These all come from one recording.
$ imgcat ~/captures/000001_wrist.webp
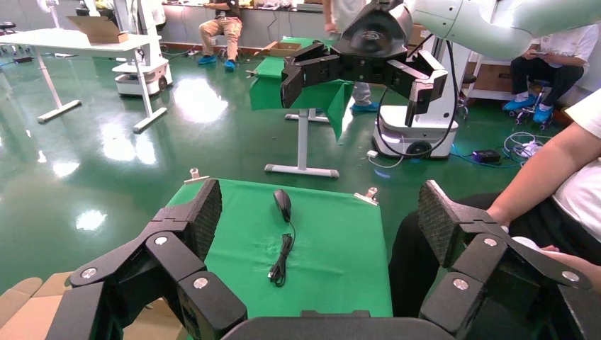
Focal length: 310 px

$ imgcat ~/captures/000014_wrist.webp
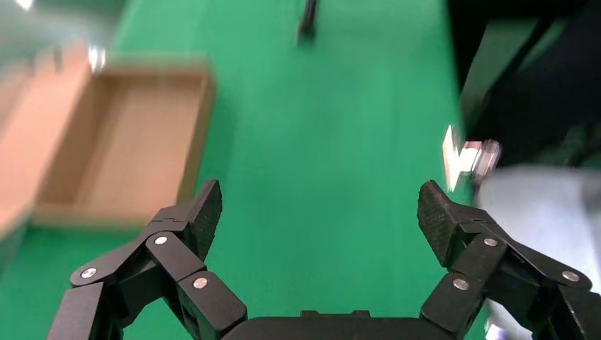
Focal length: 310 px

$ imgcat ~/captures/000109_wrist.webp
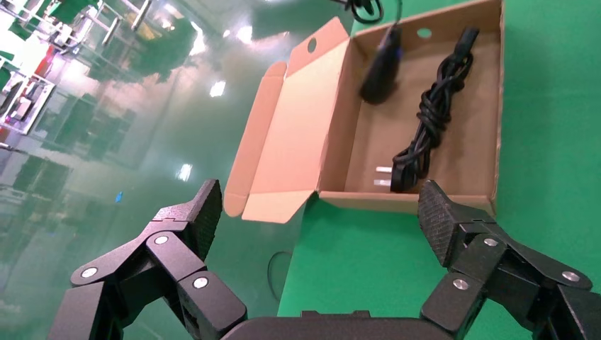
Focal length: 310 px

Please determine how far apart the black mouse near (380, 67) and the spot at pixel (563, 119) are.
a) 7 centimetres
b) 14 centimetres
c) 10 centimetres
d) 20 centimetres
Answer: d) 20 centimetres
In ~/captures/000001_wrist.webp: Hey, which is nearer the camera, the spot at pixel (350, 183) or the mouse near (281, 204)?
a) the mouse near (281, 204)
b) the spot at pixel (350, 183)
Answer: a) the mouse near (281, 204)
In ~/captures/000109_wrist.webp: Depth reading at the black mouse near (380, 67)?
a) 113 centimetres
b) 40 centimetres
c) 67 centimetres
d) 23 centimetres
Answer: b) 40 centimetres
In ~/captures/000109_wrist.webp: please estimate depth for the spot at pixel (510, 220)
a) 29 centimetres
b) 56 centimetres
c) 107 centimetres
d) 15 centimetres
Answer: a) 29 centimetres
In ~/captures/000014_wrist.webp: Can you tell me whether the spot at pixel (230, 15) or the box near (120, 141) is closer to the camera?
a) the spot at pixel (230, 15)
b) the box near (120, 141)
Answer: b) the box near (120, 141)
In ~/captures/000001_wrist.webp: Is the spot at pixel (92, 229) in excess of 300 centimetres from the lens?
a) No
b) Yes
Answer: a) No
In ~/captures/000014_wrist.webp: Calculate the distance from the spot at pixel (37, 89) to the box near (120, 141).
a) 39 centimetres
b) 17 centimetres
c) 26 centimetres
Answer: b) 17 centimetres
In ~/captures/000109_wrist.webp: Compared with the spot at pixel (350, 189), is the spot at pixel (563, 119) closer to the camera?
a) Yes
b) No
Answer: a) Yes
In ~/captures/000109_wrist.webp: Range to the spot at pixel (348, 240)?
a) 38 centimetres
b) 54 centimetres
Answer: a) 38 centimetres
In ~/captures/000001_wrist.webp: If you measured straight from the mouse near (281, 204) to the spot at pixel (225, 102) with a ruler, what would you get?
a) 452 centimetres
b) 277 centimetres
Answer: b) 277 centimetres
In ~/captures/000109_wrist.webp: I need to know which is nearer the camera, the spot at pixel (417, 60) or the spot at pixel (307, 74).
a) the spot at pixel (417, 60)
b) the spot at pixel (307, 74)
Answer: a) the spot at pixel (417, 60)
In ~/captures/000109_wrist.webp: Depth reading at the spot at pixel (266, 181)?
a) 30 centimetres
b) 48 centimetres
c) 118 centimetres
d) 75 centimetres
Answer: b) 48 centimetres
